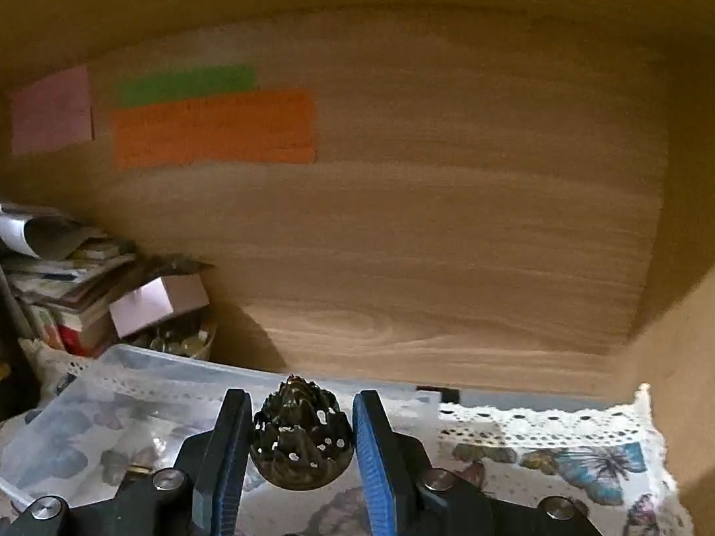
I need the width of the small dark metal ornament located at (x=304, y=437). -> 2.9 centimeters
Measure the small dark metal ornament located at (x=304, y=437) to the butterfly-print cloth located at (x=593, y=470), straight line. -> 28.7 centimeters
Tell me the distance from the viewpoint to the butterfly-print cloth located at (x=593, y=470). -> 24.2 centimeters
What is the distance between the camera and the small dark metal ornament located at (x=304, y=437)? -> 10.4 centimeters
